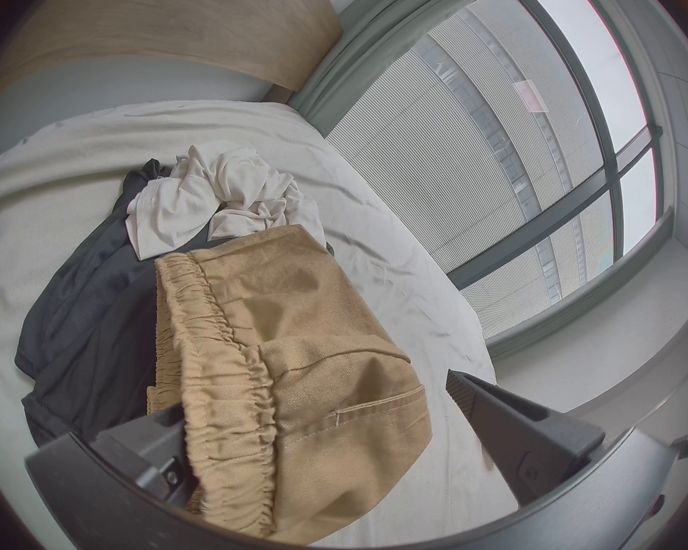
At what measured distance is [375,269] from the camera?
1.749 ft

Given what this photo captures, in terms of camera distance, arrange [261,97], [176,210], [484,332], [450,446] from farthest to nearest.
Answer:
[484,332], [261,97], [450,446], [176,210]

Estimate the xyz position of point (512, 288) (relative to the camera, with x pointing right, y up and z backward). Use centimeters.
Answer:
(138.5, -11.5, -137.7)

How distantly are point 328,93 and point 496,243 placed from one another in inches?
58.07

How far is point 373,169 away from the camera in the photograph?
1140 millimetres

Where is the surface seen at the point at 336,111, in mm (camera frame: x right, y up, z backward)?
(-38, 834, -865)

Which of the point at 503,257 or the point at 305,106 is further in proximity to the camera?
the point at 503,257

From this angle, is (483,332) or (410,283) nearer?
(410,283)

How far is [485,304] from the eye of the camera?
151.5cm

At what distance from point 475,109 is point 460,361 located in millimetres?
1317

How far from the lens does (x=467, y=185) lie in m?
1.098

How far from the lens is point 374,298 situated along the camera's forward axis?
462 mm

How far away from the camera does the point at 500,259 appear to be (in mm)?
1221

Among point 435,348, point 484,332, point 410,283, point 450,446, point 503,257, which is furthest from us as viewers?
point 484,332

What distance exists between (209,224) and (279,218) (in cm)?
10.6

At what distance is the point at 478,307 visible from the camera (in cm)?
155.1

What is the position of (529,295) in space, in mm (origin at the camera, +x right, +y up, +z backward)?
(1602, -179, -1370)

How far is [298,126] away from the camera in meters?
0.731

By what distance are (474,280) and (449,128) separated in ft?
3.466

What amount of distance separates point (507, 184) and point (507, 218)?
24.8cm

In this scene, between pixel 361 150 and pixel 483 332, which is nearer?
pixel 361 150

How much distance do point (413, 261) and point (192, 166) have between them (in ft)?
2.703

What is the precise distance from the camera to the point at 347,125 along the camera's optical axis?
1004 millimetres
